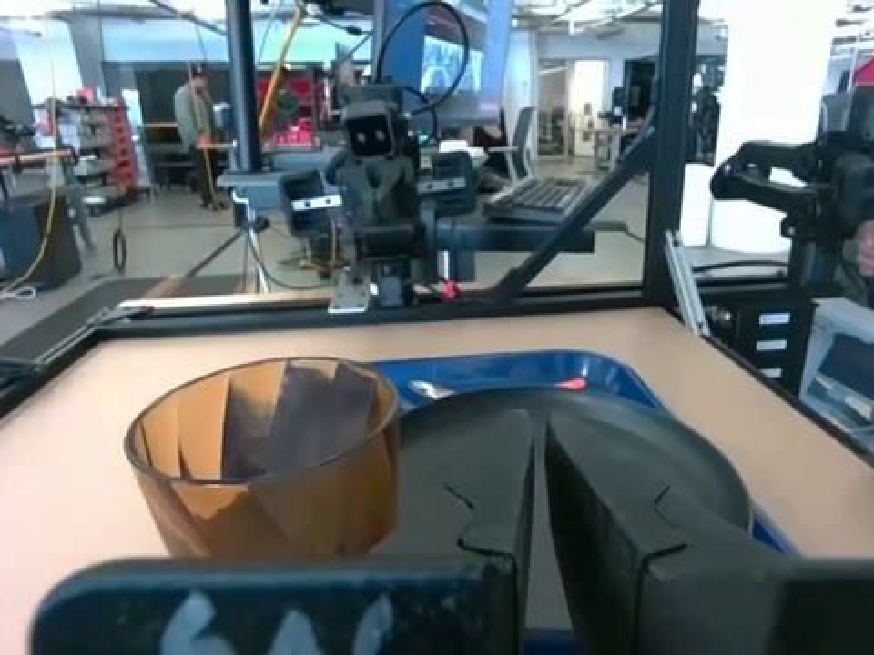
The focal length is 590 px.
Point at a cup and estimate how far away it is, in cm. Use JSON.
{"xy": [248, 508], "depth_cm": 18.5}
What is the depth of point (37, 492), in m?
0.48
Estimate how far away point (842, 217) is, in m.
0.83
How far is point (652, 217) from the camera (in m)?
0.80
